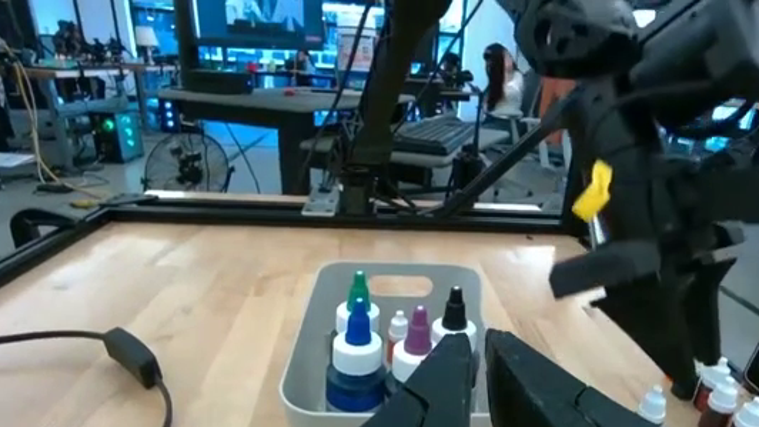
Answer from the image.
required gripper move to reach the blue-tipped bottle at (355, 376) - 5.2 centimetres left, then 9.2 centimetres down, then 12.3 centimetres forward
